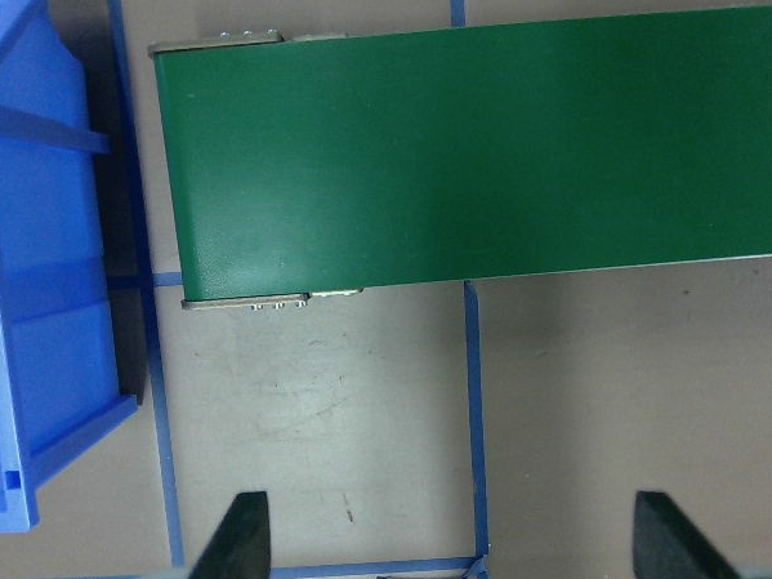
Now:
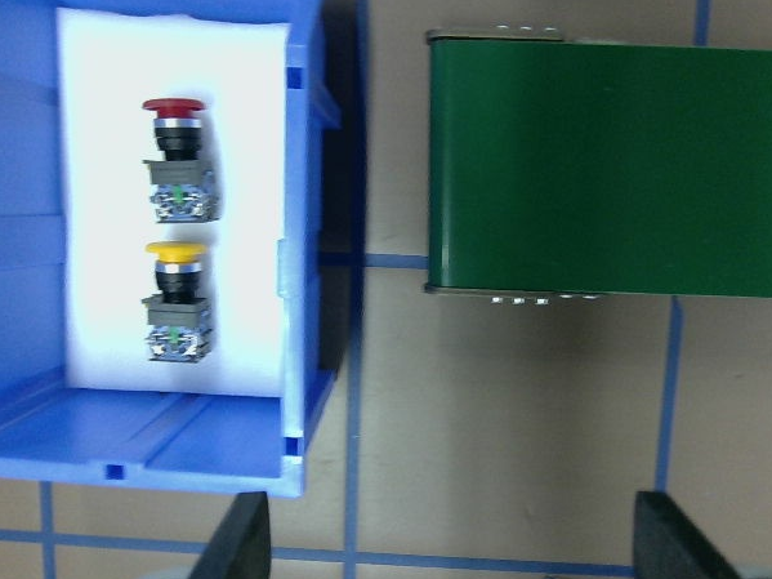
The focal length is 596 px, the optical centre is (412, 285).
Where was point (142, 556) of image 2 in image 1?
out of view
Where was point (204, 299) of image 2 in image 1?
out of view
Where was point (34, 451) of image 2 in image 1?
out of view
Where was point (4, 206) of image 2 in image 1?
out of view
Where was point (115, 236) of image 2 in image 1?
out of view
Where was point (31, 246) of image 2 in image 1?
out of view
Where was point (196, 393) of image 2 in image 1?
out of view
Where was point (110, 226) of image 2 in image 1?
out of view
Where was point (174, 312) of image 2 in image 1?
out of view
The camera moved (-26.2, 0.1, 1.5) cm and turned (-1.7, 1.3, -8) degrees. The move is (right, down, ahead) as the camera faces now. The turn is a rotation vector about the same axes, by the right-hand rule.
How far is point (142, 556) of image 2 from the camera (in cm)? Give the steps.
In image 1: out of view, so can't triangulate
Depth by eye ~ 45.6 cm
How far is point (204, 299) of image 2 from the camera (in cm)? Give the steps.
In image 1: out of view, so can't triangulate
Depth by eye ~ 41.1 cm
